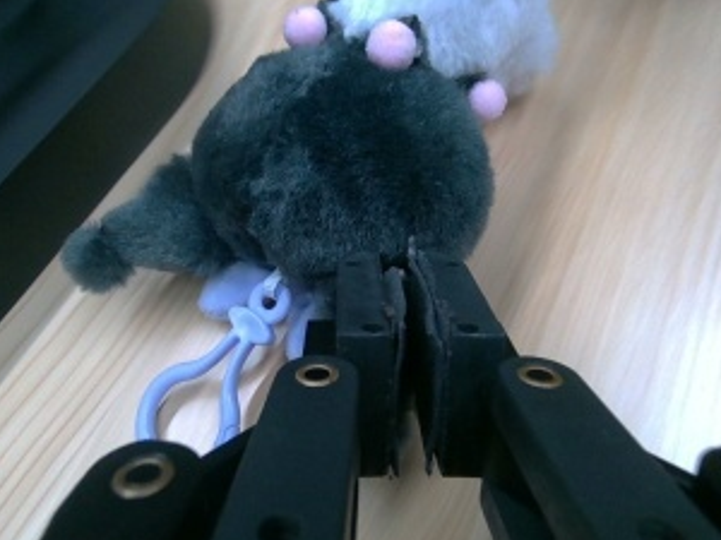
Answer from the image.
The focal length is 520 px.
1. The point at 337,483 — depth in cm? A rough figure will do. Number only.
5
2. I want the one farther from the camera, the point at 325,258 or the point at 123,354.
point at 123,354
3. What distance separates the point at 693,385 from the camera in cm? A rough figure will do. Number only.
12
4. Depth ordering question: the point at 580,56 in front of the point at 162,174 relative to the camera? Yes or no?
no
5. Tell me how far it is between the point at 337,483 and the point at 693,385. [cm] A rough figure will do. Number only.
10
